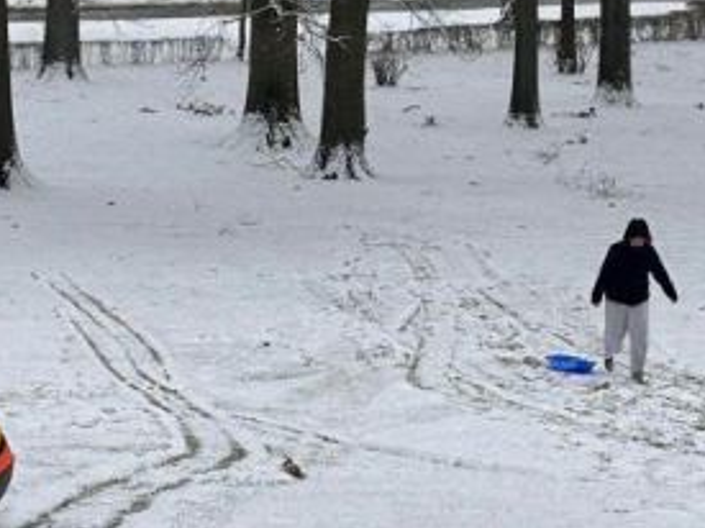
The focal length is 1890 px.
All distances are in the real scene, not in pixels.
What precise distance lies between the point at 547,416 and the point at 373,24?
3457 centimetres

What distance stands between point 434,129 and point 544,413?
1545 centimetres

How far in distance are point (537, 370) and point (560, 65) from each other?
22.4m

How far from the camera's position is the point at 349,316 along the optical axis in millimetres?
14451

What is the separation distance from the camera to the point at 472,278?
1624 cm

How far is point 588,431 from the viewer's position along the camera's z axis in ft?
34.6

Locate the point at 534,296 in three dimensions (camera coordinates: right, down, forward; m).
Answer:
(1.50, 0.26, 15.57)

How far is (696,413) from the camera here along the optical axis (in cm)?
1128

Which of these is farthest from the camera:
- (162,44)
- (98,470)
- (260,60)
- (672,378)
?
(162,44)

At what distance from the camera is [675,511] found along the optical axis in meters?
8.25

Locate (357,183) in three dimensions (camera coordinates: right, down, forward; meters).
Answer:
(0.06, -0.90, 21.01)

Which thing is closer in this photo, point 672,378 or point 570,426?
point 570,426

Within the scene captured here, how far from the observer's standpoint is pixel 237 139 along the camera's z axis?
23.4 m

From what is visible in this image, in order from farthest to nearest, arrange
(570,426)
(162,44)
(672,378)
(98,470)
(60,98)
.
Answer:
1. (162,44)
2. (60,98)
3. (672,378)
4. (570,426)
5. (98,470)

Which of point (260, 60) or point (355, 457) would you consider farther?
point (260, 60)

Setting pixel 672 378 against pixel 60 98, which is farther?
pixel 60 98

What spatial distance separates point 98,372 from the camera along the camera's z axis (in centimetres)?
1199

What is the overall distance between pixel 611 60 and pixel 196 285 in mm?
15157

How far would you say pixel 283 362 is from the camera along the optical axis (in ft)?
41.3

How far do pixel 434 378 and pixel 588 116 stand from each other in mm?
16133

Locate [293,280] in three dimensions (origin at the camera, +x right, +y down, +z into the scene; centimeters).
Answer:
(-49, 14, 1580)

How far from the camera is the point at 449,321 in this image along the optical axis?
47.2ft

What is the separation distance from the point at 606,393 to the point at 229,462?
11.1 feet
